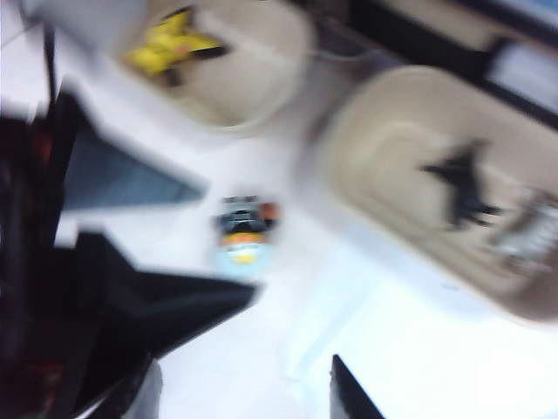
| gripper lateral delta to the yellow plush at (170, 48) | left: 10 cm |
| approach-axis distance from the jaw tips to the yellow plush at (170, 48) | 31 cm |
